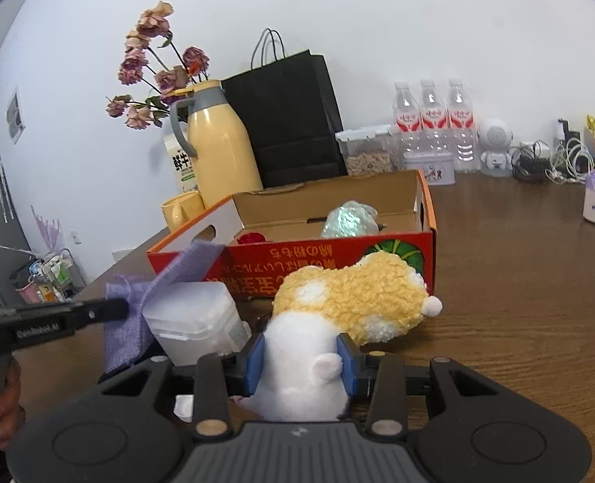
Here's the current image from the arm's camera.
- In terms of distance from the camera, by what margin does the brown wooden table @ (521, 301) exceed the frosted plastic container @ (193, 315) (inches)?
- 1.4 in
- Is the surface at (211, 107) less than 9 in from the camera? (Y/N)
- N
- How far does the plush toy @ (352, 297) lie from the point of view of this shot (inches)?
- 5.9 in
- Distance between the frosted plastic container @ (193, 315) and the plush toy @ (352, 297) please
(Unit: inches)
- 3.8 in
